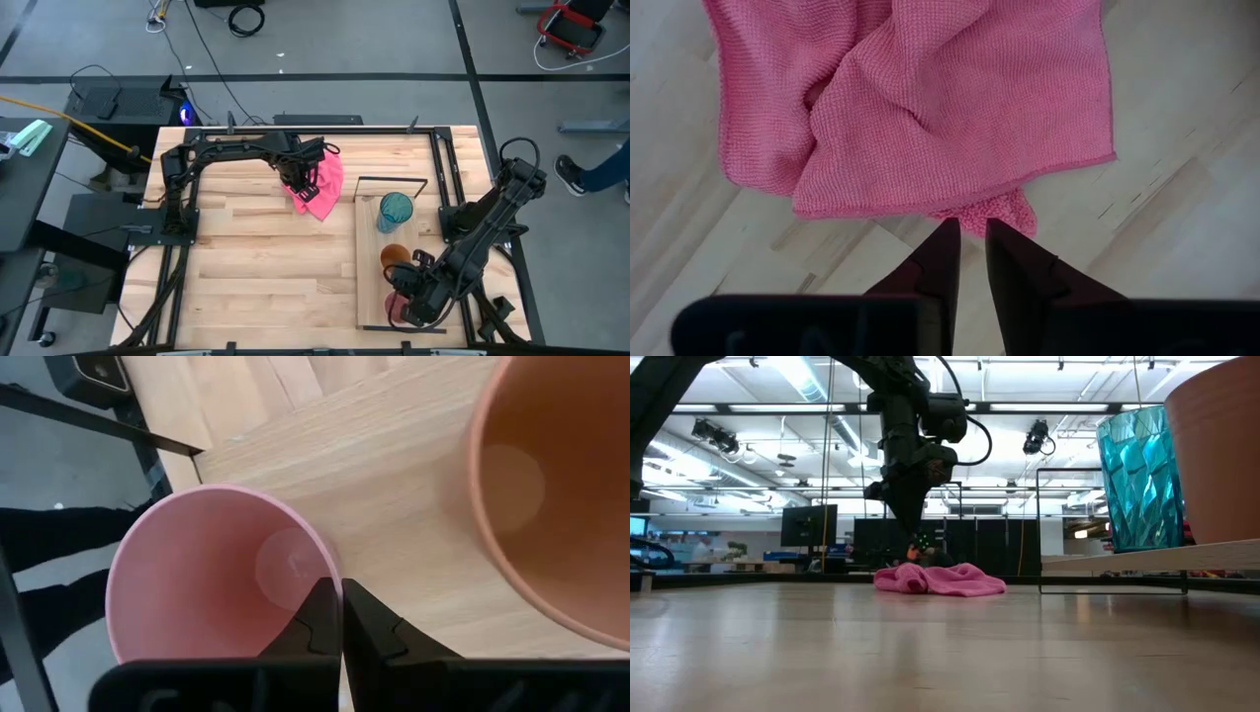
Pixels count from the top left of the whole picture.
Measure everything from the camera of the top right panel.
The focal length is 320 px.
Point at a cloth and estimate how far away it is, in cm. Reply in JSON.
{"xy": [925, 99], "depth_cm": 15.2}
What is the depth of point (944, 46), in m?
0.158
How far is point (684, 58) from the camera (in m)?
0.156
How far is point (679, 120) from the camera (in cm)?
16.4
